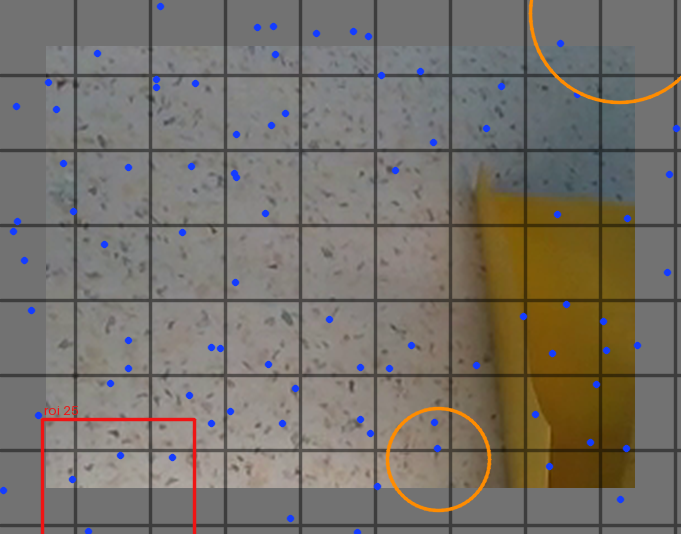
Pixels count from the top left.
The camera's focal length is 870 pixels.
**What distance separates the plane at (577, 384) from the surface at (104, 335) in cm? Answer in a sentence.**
The distance from the plane at (577, 384) to the surface at (104, 335) is 16.7 centimeters.

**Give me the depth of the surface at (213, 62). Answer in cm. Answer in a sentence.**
The surface at (213, 62) is at a depth of 26.9 centimeters.

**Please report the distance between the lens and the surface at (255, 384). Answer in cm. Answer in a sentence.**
The estimated depth of the surface at (255, 384) from the camera is 24.9 centimeters.

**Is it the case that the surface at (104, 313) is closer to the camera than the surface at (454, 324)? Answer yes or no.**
Yes.

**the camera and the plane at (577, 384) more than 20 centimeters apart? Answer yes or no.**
Yes.

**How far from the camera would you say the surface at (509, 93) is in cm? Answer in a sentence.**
The z-distance from the camera to the surface at (509, 93) is 33.5 centimeters.

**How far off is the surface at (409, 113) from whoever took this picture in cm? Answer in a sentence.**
In camera coordinates, the surface at (409, 113) has a depth of 30.6 centimeters.

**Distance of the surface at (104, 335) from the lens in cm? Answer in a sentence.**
Looking through the camera, the surface at (104, 335) is about 22.9 centimeters away.

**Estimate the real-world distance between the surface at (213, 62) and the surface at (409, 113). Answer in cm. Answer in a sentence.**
The Euclidean distance from the surface at (213, 62) to the surface at (409, 113) measures 7.3 centimeters.

